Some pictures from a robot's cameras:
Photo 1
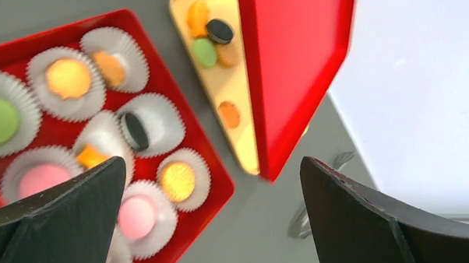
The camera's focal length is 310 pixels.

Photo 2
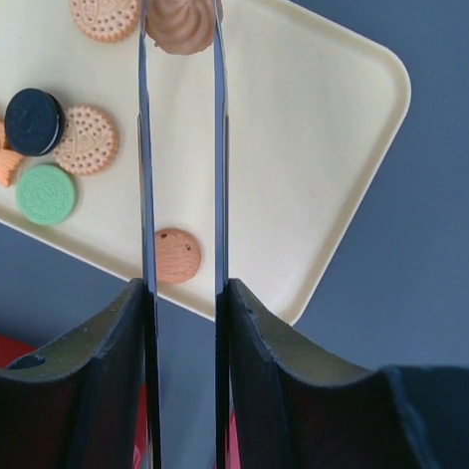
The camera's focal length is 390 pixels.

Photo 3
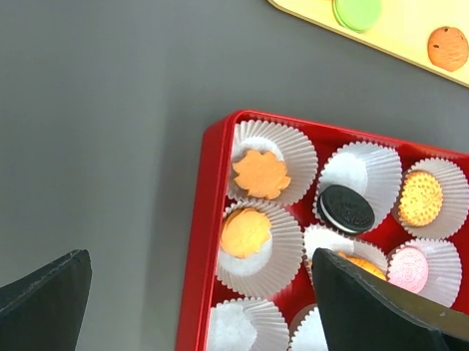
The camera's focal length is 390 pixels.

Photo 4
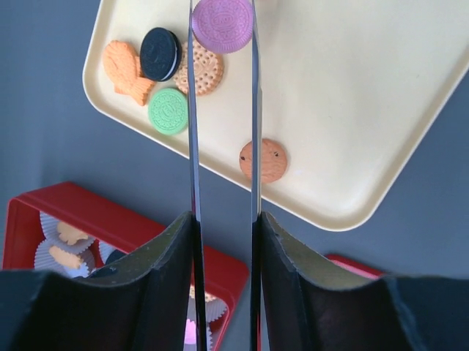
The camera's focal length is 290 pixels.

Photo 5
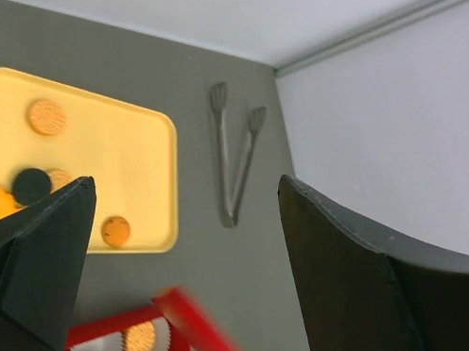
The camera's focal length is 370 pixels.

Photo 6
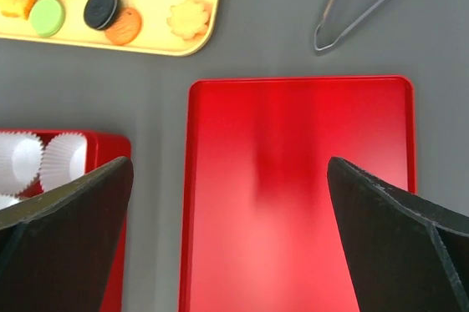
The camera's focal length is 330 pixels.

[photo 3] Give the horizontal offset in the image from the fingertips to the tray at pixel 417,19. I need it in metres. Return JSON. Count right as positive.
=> {"right_m": 0.196}
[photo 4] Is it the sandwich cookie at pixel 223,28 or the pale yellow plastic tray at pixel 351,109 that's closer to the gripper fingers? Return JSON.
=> {"estimate": "sandwich cookie"}
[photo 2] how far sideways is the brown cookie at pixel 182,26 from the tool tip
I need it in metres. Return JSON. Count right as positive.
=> {"right_m": -0.002}
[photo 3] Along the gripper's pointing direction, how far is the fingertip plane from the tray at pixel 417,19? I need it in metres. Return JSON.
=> {"estimate_m": 0.277}
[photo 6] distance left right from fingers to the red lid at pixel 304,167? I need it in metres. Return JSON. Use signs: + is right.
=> {"right_m": 0.064}
